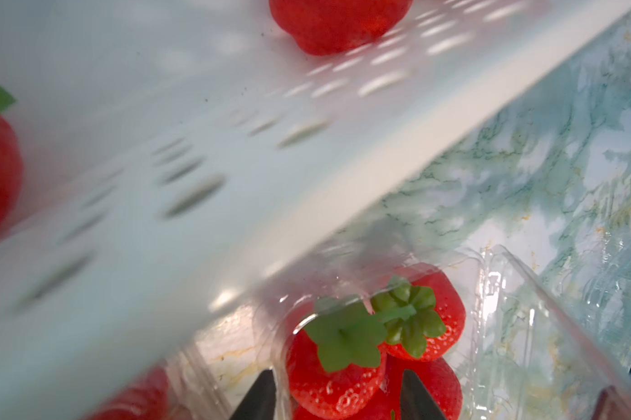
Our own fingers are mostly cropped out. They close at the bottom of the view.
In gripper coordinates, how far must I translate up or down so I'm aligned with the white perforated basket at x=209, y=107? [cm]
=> up: 7.3 centimetres
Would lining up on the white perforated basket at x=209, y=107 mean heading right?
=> no
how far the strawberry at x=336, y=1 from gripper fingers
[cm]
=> ~10.4 centimetres
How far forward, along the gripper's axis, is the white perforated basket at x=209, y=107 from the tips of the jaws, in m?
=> ~0.038 metres
